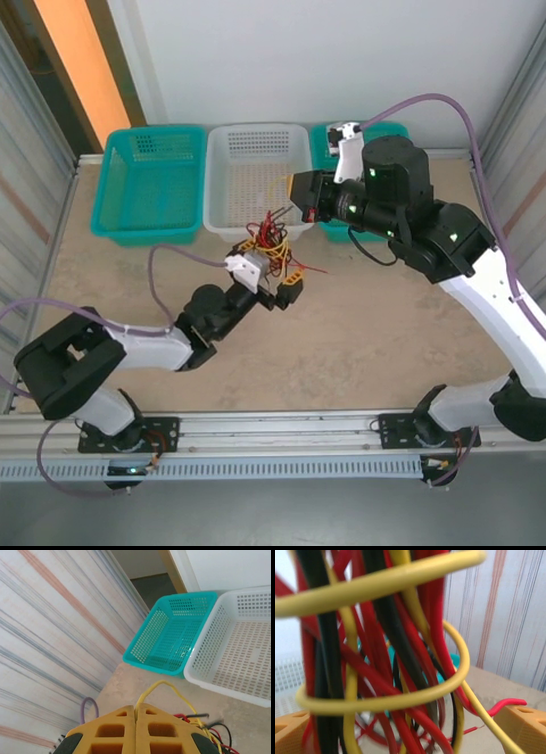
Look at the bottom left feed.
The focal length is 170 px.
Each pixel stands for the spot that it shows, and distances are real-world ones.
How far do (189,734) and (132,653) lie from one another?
62.9cm

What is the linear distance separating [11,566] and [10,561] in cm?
1.5

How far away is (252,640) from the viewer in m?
0.54

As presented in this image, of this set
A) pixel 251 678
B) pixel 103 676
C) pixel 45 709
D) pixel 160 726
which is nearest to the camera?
pixel 160 726

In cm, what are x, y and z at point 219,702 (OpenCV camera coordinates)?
(23.8, 14.3, 48.9)

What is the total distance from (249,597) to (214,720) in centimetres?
39.1

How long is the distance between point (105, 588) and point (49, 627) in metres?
0.30

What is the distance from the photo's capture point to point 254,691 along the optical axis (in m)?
0.45

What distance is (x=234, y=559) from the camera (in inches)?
21.79

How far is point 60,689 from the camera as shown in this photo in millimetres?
727

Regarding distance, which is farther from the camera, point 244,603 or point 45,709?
point 45,709

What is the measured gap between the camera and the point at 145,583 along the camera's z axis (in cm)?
296.9

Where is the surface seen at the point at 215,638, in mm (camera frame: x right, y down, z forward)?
(261, -45, 559)

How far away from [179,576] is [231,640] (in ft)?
1.15

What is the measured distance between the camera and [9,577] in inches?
21.63

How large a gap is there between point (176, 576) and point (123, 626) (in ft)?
1.12

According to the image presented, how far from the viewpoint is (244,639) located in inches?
21.69

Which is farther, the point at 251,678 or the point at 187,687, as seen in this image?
the point at 187,687

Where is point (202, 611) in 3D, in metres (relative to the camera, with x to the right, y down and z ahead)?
(0.268, -0.159, 0.686)

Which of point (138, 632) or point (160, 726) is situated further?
point (138, 632)

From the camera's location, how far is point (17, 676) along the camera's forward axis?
0.61 metres

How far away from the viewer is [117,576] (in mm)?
798

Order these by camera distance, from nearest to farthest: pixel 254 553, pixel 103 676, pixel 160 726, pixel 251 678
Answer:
1. pixel 160 726
2. pixel 251 678
3. pixel 254 553
4. pixel 103 676
